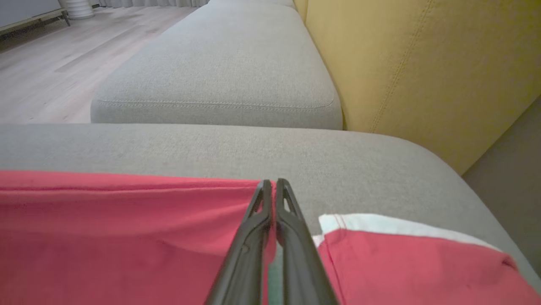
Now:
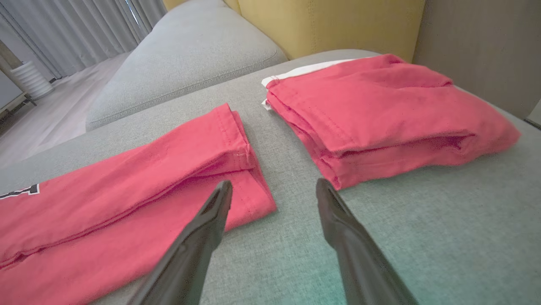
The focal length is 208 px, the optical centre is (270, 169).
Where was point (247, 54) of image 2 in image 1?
[299, 92]
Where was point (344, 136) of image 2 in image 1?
out of view
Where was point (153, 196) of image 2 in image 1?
out of view
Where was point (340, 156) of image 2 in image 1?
out of view
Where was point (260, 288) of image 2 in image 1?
out of view
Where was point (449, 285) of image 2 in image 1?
out of view
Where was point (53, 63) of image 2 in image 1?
out of view
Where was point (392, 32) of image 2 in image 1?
[468, 135]
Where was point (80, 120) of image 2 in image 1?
[103, 62]
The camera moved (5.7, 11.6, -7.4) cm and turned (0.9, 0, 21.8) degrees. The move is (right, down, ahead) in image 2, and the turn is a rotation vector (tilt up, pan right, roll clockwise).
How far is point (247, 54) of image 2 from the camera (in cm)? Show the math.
Same point in image 1: (299, 92)
Lens distortion: small
Corrected for the turn = (299, 92) rotated by (-0.9, 0, -21.8) degrees = (269, 90)
Shift in y = 90 - 54 = 36 px
Pixels from centre = 90 - 169 = -79 px
Depth = (focal length * move down - pixels from centre * move ahead) / shift = (208 * 11.6 - (-79) * (-7.4)) / 36 = (2412.8 - 584.6) / 36 = 1828.2 / 36 = 50.8 cm
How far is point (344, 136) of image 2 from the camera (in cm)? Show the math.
Same point in image 1: out of view, so can't triangulate
Depth by eye ≈ 13.8 cm
